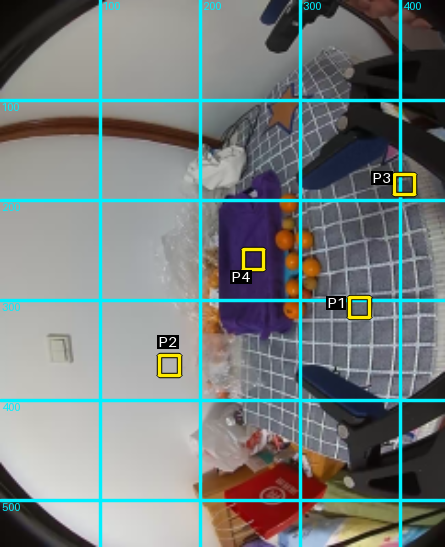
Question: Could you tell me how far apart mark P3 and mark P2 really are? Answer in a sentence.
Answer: They're about 0.763 m apart.

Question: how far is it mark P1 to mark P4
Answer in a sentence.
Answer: My estimate is 0.289 m.

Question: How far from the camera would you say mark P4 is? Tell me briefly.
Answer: Around 0.516 m.

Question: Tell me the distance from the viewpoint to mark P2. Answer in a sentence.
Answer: It's 0.628 m away.

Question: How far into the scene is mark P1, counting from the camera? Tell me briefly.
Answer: Somewhere near 0.287 m.

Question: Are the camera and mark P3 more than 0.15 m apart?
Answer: yes

